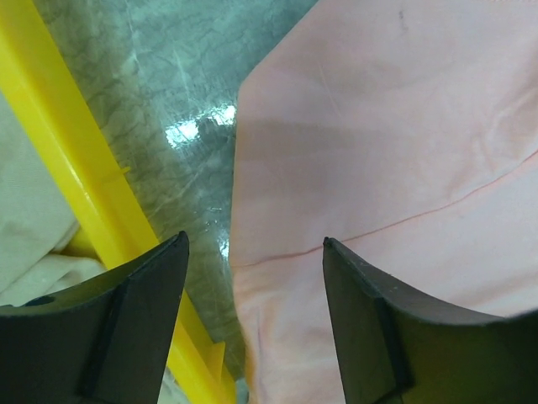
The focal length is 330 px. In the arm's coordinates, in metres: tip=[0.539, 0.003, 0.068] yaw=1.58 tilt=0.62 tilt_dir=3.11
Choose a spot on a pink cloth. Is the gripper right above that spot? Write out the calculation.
Pink cloth: pixel (387, 121)
Going straight down, the gripper lands at: (256, 212)
Gap right in the image ≈ 0.073 m
Gap up in the image ≈ 0.053 m
Image right, in the arm's axes = (cos(yaw), sin(yaw)) = (cos(1.58), sin(1.58)) = (-0.009, 1.000)
Image up, in the arm's axes = (-sin(yaw), cos(yaw)) = (-1.000, -0.009)
Move = gap right * image right + gap up * image up = 0.073 * (-0.009, 1.000) + 0.053 * (-1.000, -0.009) = (-0.054, 0.073) m
Goal = tip + move = (0.539, 0.003) + (-0.054, 0.073) = (0.485, 0.076) m
Length of the move = sqrt((-0.054)^2 + 0.073^2) = 0.091 m
Lined up (within 0.02 m)? 0.091 >= 0.02, so no
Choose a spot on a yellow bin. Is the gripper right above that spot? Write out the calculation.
Yellow bin: pixel (38, 86)
Going straight down, the gripper lands at: (256, 212)
Gap right in the image ≈ -0.081 m
Gap up in the image ≈ 0.066 m
Image right, in the arm's axes = (cos(yaw), sin(yaw)) = (cos(1.58), sin(1.58)) = (-0.009, 1.000)
Image up, in the arm's axes = (-sin(yaw), cos(yaw)) = (-1.000, -0.009)
Move = gap right * image right + gap up * image up = -0.081 * (-0.009, 1.000) + 0.066 * (-1.000, -0.009) = (-0.065, -0.082) m
Goal = tip + move = (0.539, 0.003) + (-0.065, -0.082) = (0.474, -0.079) m
Length of the move = sqrt((-0.065)^2 + (-0.082)^2) = 0.105 m
Lined up (within 0.02 m)? 0.105 >= 0.02, so no
